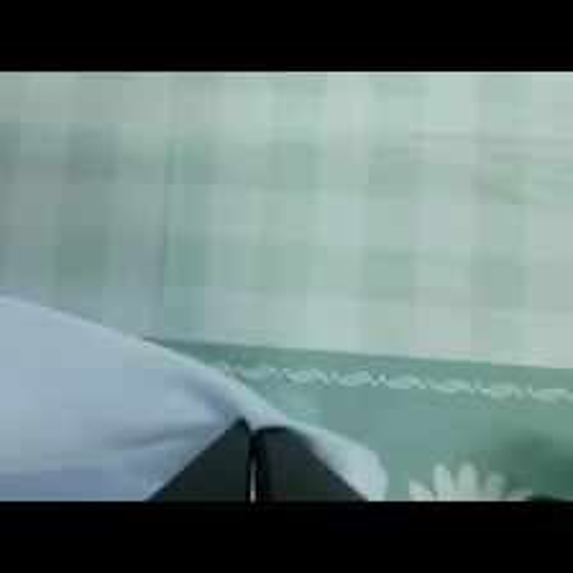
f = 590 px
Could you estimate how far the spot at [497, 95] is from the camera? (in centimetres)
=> Around 47.3 centimetres.
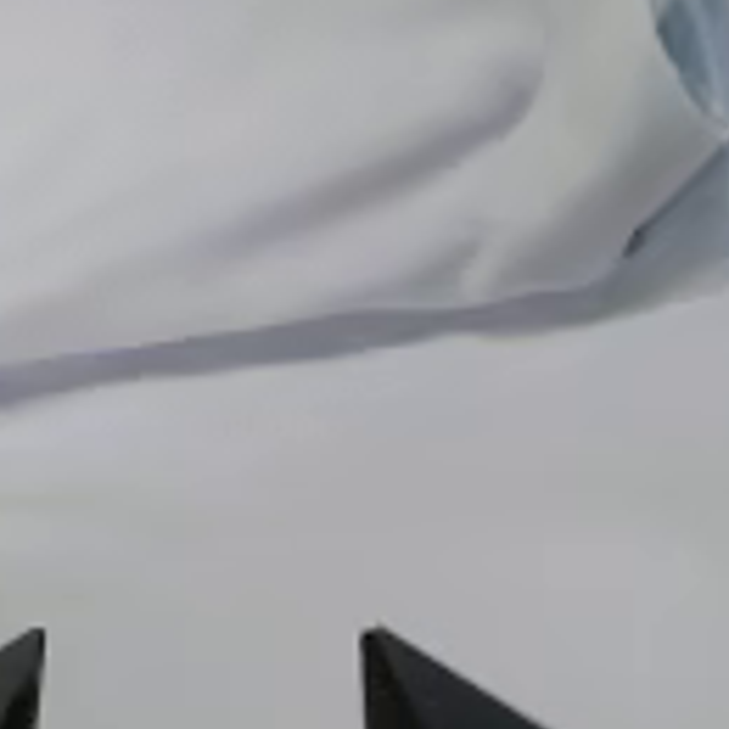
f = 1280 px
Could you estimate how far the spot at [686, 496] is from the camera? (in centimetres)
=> Around 26.0 centimetres.
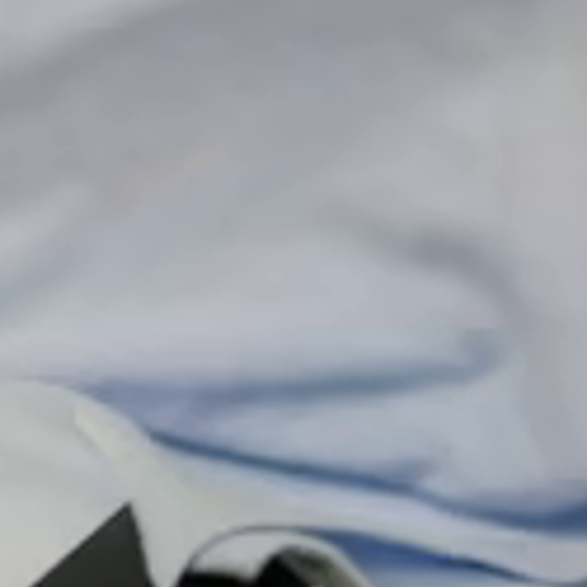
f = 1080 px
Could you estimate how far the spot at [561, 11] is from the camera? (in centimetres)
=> Around 22.0 centimetres.
